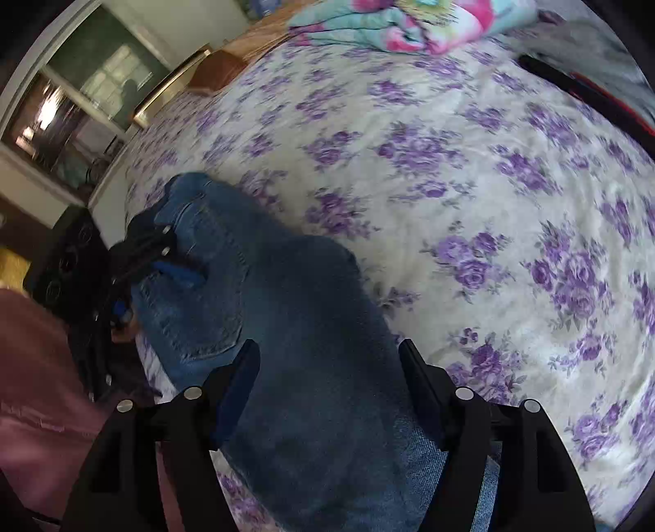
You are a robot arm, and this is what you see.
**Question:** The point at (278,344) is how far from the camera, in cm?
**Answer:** In this image, the depth of the point at (278,344) is roughly 15.5 cm.

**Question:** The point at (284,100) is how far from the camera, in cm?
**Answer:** In this image, the depth of the point at (284,100) is roughly 29.7 cm.

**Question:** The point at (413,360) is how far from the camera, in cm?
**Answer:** In this image, the depth of the point at (413,360) is roughly 9.7 cm.

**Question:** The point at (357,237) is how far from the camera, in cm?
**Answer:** In this image, the depth of the point at (357,237) is roughly 18.4 cm.

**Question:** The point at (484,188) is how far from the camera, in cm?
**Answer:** In this image, the depth of the point at (484,188) is roughly 15.6 cm.

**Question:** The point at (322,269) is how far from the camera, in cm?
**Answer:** In this image, the depth of the point at (322,269) is roughly 16.0 cm.

